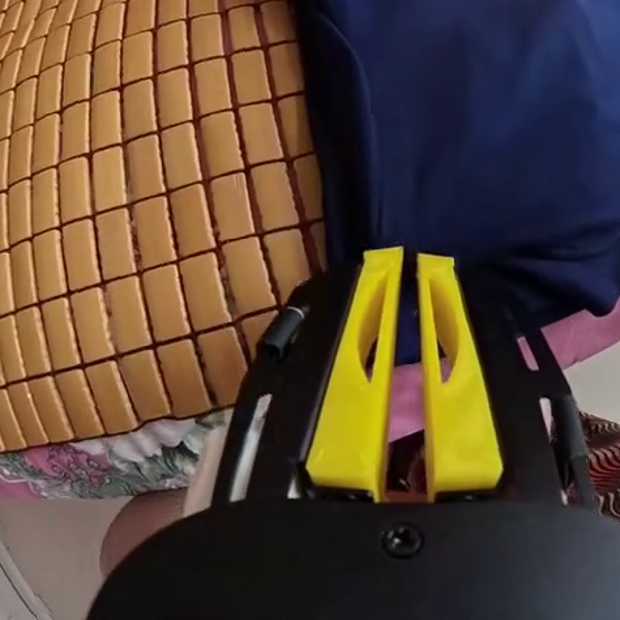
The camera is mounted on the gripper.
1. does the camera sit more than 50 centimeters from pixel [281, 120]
No.
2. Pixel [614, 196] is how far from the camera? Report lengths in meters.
Approximately 0.198 meters.
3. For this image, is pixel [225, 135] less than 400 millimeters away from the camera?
Yes.
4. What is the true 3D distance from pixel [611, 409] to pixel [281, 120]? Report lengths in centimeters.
Approximately 117.5 centimeters.
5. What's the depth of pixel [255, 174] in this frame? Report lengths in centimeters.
Approximately 21.3 centimeters.
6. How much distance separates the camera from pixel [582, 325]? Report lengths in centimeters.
Approximately 22.6 centimeters.
